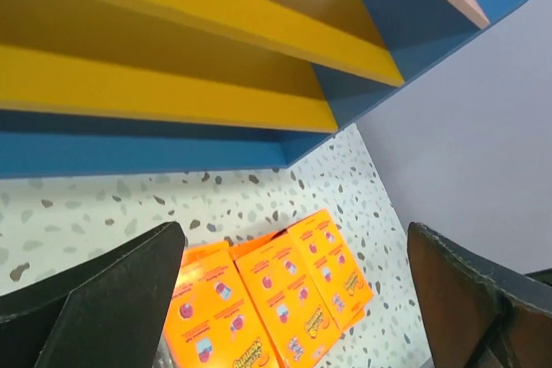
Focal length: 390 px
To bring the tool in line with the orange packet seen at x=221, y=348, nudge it left.
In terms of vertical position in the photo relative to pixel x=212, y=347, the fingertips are further up.
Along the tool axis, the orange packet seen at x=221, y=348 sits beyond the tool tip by 0.037 metres.
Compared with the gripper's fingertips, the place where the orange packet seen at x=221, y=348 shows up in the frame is lower.
